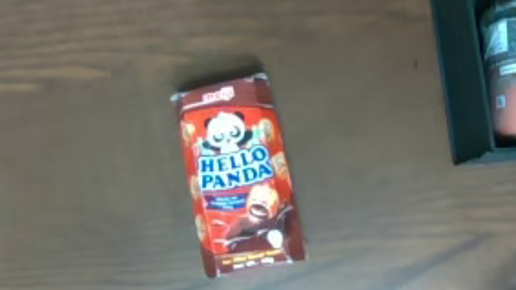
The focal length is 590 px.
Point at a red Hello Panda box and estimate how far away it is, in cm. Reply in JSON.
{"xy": [237, 174], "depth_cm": 44.5}
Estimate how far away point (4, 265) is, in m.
0.493
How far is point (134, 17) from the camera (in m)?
0.520
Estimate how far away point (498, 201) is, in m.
0.469
